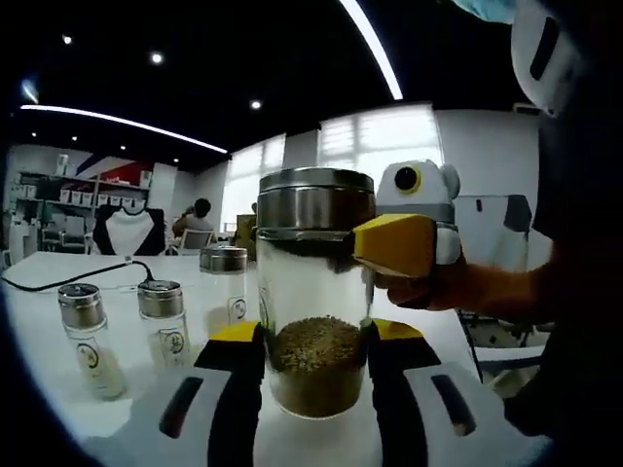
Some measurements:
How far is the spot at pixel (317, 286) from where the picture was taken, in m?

0.081

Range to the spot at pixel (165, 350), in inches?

4.5

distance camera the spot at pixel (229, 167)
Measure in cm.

396.3

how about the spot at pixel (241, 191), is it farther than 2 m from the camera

yes

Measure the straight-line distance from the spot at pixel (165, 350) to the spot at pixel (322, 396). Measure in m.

0.134

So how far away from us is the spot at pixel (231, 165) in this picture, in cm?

394.0

